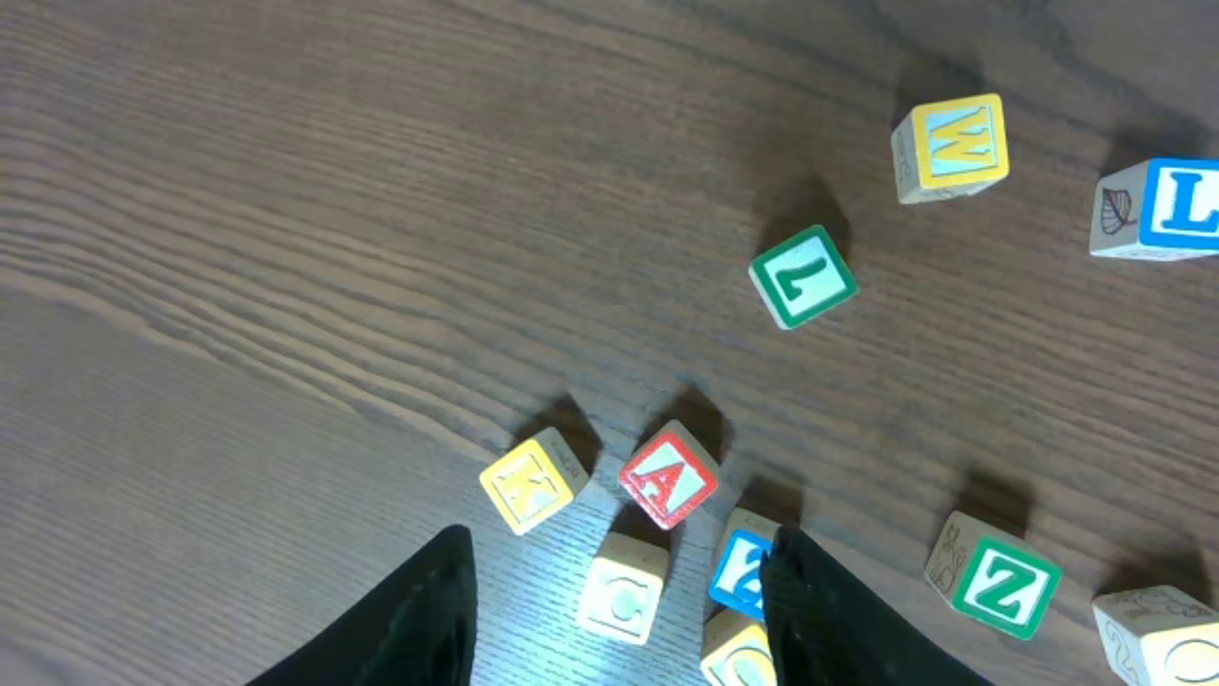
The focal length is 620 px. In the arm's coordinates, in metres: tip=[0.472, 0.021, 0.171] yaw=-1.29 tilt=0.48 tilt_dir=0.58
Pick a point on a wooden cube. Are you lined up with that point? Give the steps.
Wooden cube: pixel (619, 599)
Going straight down, the gripper lands at: (668, 433)
Error right in the picture ≈ -0.018 m
Error up in the picture ≈ -0.068 m
Picture right, in the arm's axes = (cos(yaw), sin(yaw)) = (cos(-1.29), sin(-1.29)) = (0.277, -0.961)
Picture up, in the arm's axes = (-sin(yaw), cos(yaw)) = (0.961, 0.277)
Move = error right × picture right + error up × picture up = -0.018 × (0.277, -0.961) + (-0.068) × (0.961, 0.277) = (-0.070, -0.002) m
New position = tip + move = (0.472, 0.021) + (-0.070, -0.002) = (0.402, 0.019) m
Length of the move = √((-0.070)² + (-0.002)²) = 0.070 m
Lined up (within 0.02 m)? 0.070 ≥ 0.02, so no
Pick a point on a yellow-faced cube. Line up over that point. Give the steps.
Yellow-faced cube: pixel (536, 479)
Going straight down, the gripper lands at: (668, 433)
Error right in the picture ≈ -0.053 m
Error up in the picture ≈ -0.021 m
Picture right, in the arm's axes = (cos(yaw), sin(yaw)) = (cos(-1.29), sin(-1.29)) = (0.277, -0.961)
Picture up, in the arm's axes = (-sin(yaw), cos(yaw)) = (0.961, 0.277)
Move = error right × picture right + error up × picture up = -0.053 × (0.277, -0.961) + (-0.021) × (0.961, 0.277) = (-0.035, 0.045) m
New position = tip + move = (0.472, 0.021) + (-0.035, 0.045) = (0.437, 0.066) m
Length of the move = √((-0.035)² + 0.045²) = 0.057 m
Lined up before the move (within 0.02 m)? 0.057 ≥ 0.02, so no
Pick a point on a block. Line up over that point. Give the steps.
Block: pixel (997, 580)
Going straight down, the gripper lands at: (668, 433)
Error right in the picture ≈ 0.119 m
Error up in the picture ≈ -0.050 m
Picture right, in the arm's axes = (cos(yaw), sin(yaw)) = (cos(-1.29), sin(-1.29)) = (0.277, -0.961)
Picture up, in the arm's axes = (-sin(yaw), cos(yaw)) = (0.961, 0.277)
Move = error right × picture right + error up × picture up = 0.119 × (0.277, -0.961) + (-0.050) × (0.961, 0.277) = (-0.015, -0.128) m
New position = tip + move = (0.472, 0.021) + (-0.015, -0.128) = (0.457, -0.107) m
Length of the move = √((-0.015)² + (-0.128)²) = 0.129 m
Lined up before the move (within 0.02 m)? 0.129 ≥ 0.02, so no
